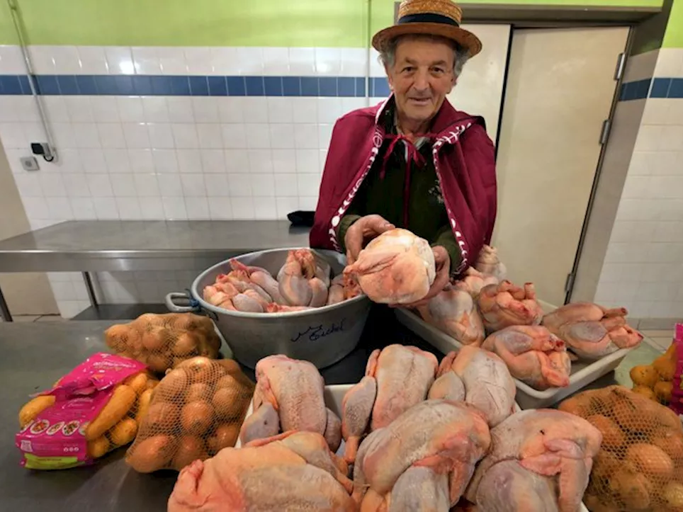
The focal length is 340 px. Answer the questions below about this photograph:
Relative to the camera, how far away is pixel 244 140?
97.8 inches

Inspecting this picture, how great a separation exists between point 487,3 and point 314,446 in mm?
2629

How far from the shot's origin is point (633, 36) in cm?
222

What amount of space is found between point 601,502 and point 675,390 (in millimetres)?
327

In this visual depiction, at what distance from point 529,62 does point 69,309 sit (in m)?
4.14

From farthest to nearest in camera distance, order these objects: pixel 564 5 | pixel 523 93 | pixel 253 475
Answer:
1. pixel 523 93
2. pixel 564 5
3. pixel 253 475

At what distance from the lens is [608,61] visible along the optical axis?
7.53ft

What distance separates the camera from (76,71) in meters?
2.36

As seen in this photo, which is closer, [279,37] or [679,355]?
[679,355]

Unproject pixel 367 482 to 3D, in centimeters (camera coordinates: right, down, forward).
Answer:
(4, 31, 46)

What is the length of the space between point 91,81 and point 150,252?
128 cm

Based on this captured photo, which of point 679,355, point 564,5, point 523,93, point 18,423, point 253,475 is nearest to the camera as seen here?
point 253,475

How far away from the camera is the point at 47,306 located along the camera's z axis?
3.30 meters

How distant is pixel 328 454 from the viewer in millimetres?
516

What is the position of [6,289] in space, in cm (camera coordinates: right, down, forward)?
(-294, 29, 322)

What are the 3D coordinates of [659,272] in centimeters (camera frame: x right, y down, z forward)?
(250, 13, 253)

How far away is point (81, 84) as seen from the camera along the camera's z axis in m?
2.38

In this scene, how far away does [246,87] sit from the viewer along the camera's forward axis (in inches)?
93.1

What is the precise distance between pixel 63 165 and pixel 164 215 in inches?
28.7

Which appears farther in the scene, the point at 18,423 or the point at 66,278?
the point at 66,278

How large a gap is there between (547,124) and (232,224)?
2.51 m

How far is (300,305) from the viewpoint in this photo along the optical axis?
2.75ft

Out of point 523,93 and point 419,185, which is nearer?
point 419,185
